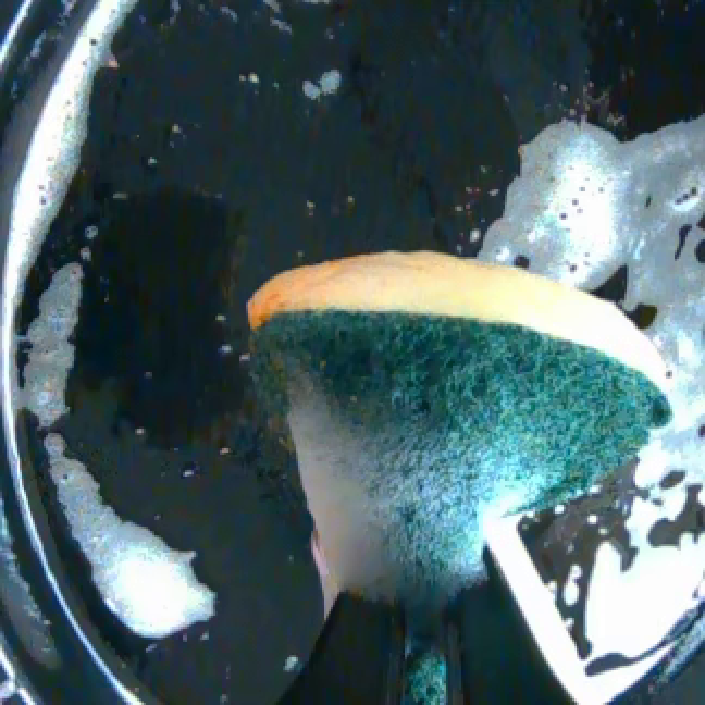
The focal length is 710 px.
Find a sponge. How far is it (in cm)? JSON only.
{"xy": [458, 377], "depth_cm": 7.3}
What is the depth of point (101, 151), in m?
0.15
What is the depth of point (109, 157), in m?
0.15
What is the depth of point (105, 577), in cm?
17.0
